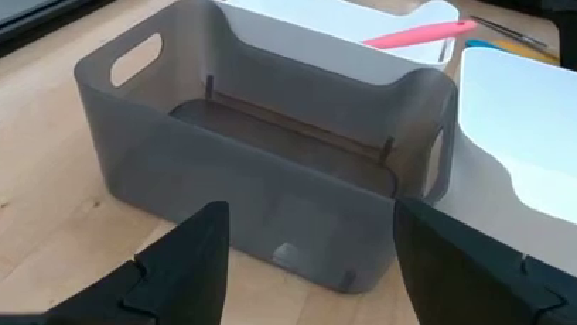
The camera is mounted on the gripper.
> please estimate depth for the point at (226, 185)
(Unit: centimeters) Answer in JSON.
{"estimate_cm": 22.7}
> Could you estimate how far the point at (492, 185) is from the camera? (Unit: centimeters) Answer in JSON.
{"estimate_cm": 24.4}
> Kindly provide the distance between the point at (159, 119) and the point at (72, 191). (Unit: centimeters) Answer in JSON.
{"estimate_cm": 9.8}
